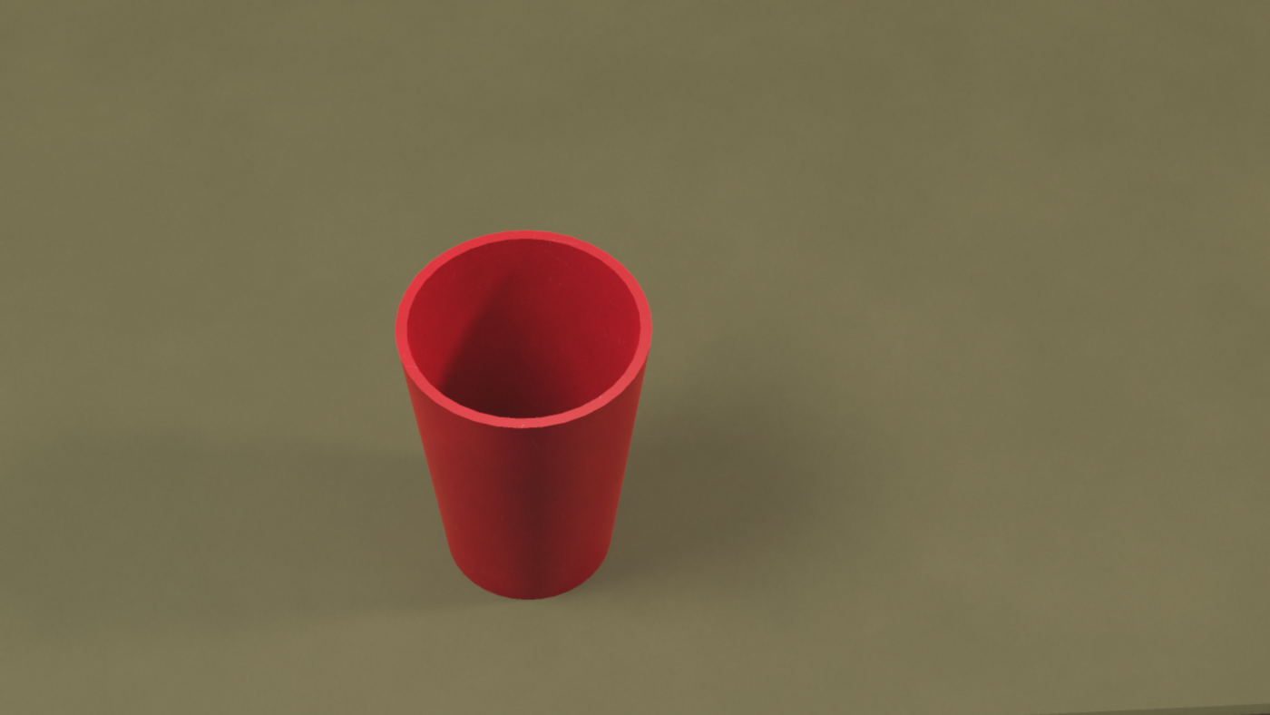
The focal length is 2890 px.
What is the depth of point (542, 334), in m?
0.814
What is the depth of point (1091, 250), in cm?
91.3
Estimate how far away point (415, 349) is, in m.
0.781
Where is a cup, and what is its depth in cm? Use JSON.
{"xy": [520, 362], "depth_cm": 82.2}
